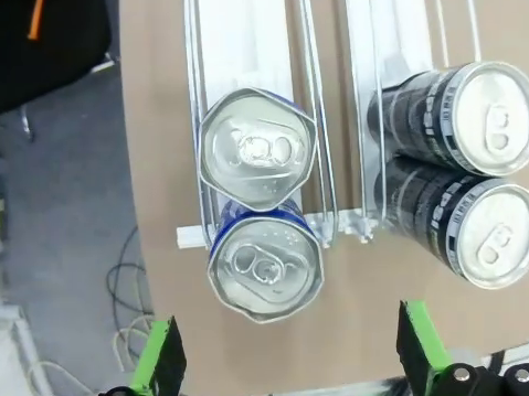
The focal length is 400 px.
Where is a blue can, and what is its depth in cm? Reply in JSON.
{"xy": [265, 265], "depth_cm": 17.9}
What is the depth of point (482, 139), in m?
0.169
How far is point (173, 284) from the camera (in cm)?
32.8
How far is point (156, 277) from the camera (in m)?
0.326
